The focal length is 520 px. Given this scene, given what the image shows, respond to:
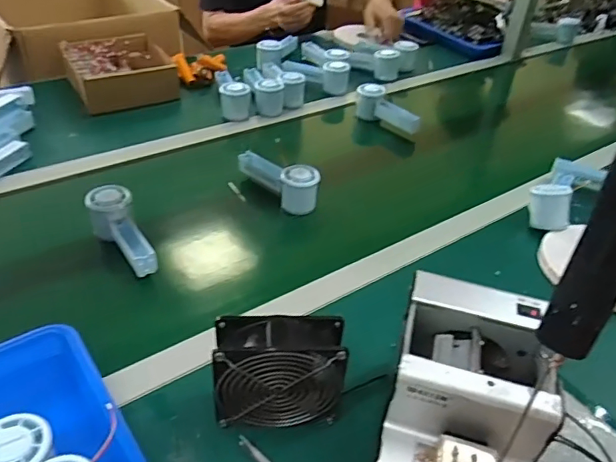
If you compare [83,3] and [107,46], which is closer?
[107,46]

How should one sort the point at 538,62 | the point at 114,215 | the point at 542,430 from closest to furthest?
1. the point at 542,430
2. the point at 114,215
3. the point at 538,62

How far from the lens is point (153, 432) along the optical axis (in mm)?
490

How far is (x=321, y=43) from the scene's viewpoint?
1.294m

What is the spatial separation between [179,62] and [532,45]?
112.4cm

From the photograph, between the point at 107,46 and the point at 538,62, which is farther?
the point at 538,62

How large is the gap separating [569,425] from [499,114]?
127.2cm

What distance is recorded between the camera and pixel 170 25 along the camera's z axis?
3.731 feet

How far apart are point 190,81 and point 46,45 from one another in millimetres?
295

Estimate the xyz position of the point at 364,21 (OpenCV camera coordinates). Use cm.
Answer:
(15.0, -55.4, 136.6)

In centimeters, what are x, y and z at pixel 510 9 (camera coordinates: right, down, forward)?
(59.6, -65.1, 151.3)

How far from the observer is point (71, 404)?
523 millimetres

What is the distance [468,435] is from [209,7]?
148.0 centimetres

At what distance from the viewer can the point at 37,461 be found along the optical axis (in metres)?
0.413

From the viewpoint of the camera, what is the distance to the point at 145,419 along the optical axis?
49.8 cm

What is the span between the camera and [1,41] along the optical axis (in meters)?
1.161

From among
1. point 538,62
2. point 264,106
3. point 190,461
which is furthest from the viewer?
point 538,62

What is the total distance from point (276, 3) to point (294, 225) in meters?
0.667

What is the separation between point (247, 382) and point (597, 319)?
0.287m

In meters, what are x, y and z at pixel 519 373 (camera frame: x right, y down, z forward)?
(0.196, 0.132, 0.477)

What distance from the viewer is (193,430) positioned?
50.2 centimetres

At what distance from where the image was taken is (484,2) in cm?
147.3

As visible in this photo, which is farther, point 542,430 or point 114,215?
point 114,215
